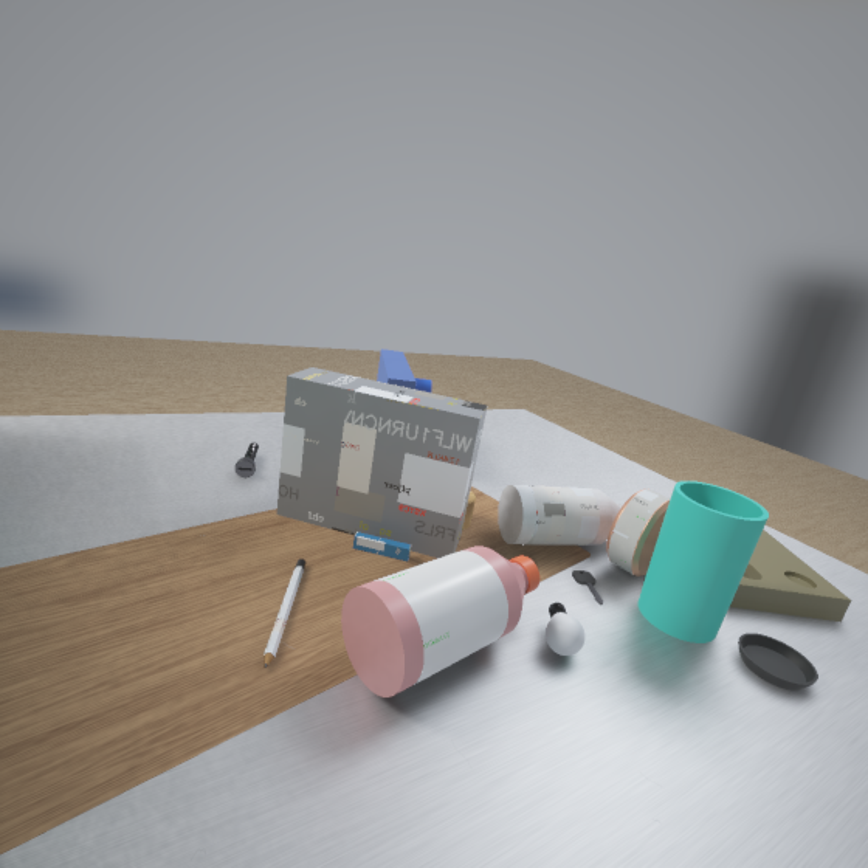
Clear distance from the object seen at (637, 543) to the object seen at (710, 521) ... 0.5 inches
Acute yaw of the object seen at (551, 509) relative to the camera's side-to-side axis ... 14°
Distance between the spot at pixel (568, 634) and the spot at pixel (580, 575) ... 5.1 inches
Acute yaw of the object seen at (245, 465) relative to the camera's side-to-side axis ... 80°
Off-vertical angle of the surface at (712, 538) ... 1°
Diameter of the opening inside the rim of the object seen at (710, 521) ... 2.5 inches
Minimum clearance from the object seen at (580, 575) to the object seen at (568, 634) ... 2.3 inches
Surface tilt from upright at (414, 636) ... 36°
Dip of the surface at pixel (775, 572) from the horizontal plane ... 1°
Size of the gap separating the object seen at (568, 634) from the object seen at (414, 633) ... 0.7 inches
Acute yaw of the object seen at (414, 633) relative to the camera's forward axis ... 46°
